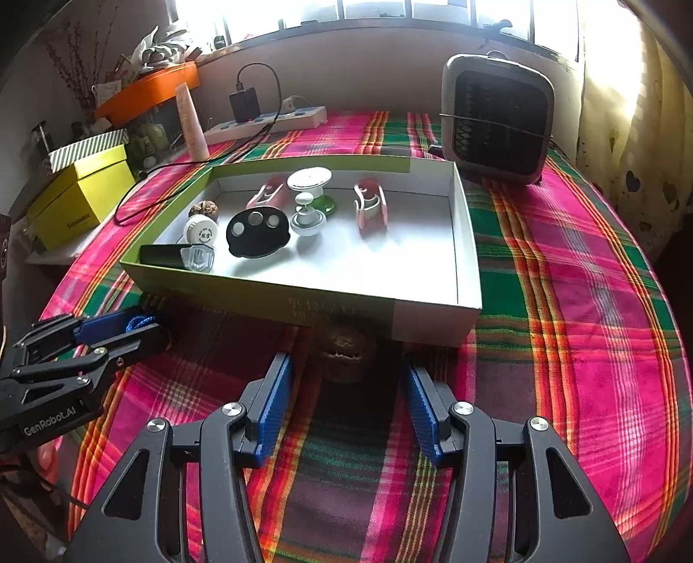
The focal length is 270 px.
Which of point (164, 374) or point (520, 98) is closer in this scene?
point (164, 374)

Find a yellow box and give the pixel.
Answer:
[82, 195]

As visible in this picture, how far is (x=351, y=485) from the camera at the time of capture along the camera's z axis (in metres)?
0.09

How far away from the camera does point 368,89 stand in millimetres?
447

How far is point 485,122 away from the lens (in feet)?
0.63

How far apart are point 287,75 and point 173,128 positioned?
29.1 cm

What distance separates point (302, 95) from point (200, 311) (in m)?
0.55

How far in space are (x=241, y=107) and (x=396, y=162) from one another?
39.0cm

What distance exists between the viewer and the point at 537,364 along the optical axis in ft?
0.38

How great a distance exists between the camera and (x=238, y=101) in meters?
0.38

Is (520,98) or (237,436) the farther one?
(520,98)

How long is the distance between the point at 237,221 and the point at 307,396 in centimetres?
13.2

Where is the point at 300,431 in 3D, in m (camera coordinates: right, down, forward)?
(-0.020, 0.065, 0.111)

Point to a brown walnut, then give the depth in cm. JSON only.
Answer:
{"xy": [344, 353], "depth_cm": 10.9}

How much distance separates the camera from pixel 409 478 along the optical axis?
0.09m

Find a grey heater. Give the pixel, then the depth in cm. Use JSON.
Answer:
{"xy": [498, 119], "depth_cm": 18.2}

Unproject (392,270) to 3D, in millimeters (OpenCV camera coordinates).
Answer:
(30, -12, 165)

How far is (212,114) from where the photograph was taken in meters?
0.51

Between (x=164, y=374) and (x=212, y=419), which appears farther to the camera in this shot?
(x=164, y=374)

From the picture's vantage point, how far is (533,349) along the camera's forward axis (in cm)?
12.1
